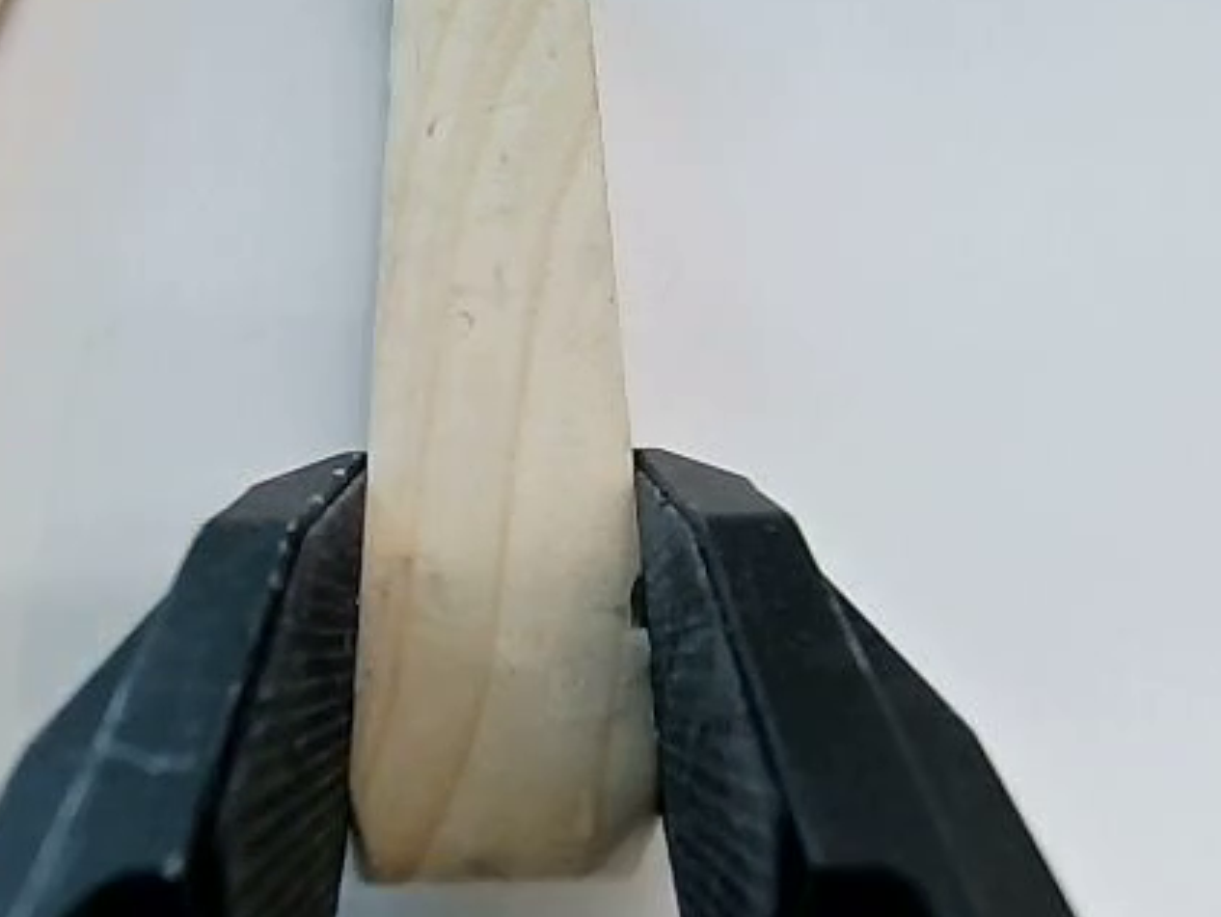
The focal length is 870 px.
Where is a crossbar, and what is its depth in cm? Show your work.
Location: (496, 247)
Opposite edges: (374, 361), (623, 361)
Size in pixels = 623 - 374 = 249 px
Physical size ≈ 2.8 cm
Distance = focal length · physical size / size in pixels = 870 · 2.8 / 249 = 9.8 cm
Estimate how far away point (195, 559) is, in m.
0.069
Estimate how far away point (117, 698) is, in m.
0.060
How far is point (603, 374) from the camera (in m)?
0.099
